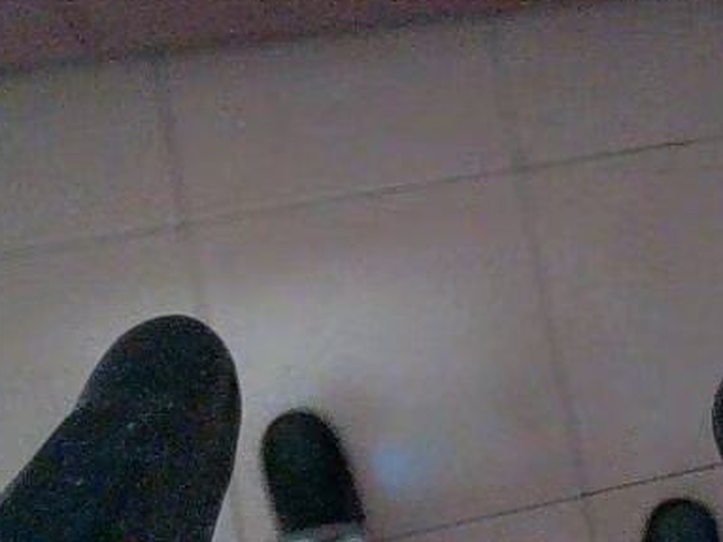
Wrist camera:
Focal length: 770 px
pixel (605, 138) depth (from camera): 67 cm
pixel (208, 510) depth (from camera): 9 cm
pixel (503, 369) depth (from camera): 65 cm
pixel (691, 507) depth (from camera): 62 cm
